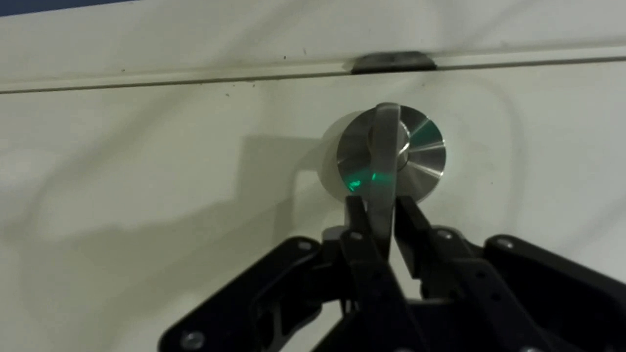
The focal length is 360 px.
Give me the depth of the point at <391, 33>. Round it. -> 0.25 meters
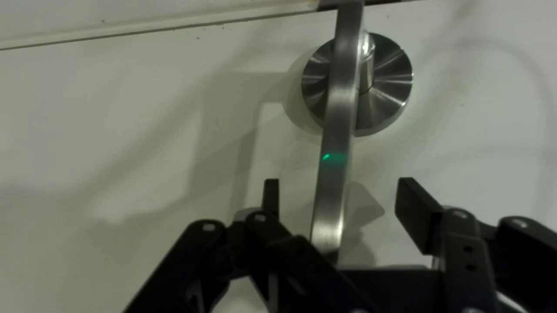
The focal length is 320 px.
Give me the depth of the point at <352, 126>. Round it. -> 0.14 meters
